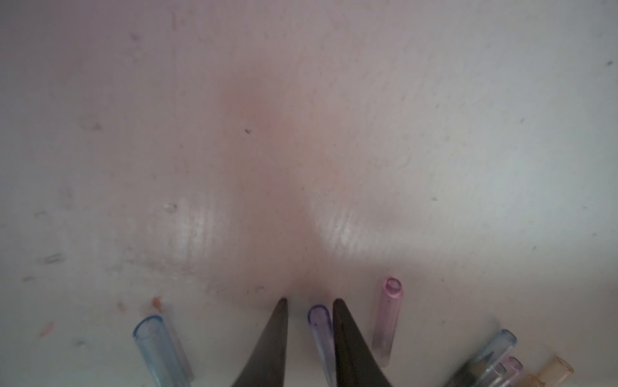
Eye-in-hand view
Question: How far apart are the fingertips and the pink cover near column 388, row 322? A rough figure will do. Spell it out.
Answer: Two inches.

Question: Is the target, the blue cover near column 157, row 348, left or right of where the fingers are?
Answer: Left.

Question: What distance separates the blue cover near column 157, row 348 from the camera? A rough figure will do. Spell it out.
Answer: Three inches.

